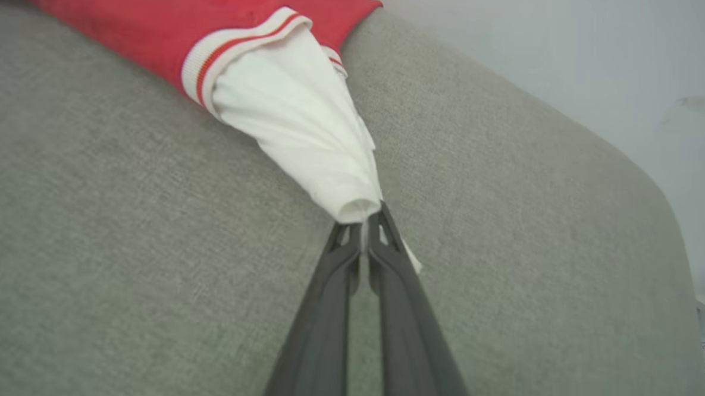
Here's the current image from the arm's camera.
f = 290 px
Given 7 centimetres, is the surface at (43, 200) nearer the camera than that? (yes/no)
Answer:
No
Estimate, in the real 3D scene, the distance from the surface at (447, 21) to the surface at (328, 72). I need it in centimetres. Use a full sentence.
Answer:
The surface at (447, 21) and the surface at (328, 72) are 35.6 centimetres apart.
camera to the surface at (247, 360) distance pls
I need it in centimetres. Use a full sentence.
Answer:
Relative to the camera, the surface at (247, 360) sits at a depth of 12.0 centimetres.
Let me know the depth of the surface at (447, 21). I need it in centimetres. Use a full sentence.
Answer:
The surface at (447, 21) sits 39.1 centimetres from the camera.
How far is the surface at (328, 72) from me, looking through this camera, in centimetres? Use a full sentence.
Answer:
The surface at (328, 72) sits 12.7 centimetres from the camera.
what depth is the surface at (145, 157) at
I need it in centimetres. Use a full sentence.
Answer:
The distance from the camera to the surface at (145, 157) is 13.9 centimetres.
